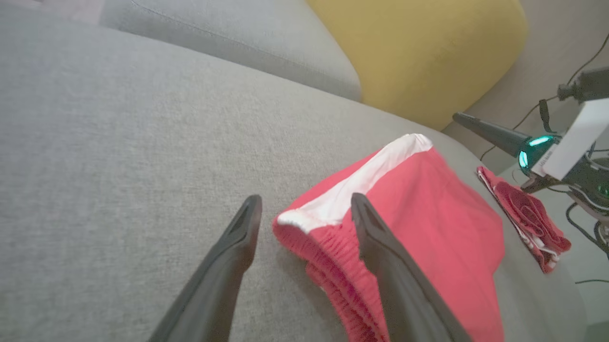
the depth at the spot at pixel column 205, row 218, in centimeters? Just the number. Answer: 13.8
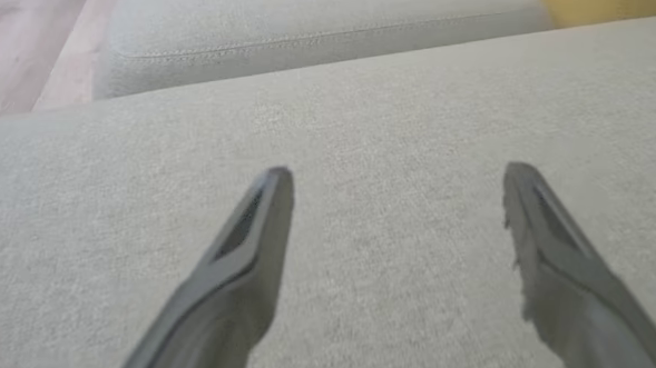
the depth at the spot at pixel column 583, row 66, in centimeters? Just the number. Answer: 37.6
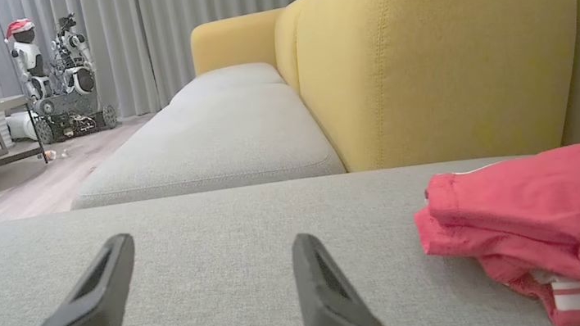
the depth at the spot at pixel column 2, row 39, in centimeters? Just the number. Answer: 353.5
